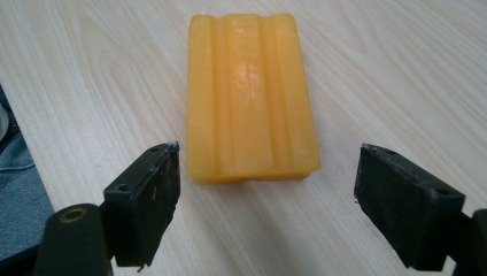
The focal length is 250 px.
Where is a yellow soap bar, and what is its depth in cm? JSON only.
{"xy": [250, 135], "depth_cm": 13.7}
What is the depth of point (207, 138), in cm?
13.6
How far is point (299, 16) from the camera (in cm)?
20.3
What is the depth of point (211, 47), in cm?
15.4
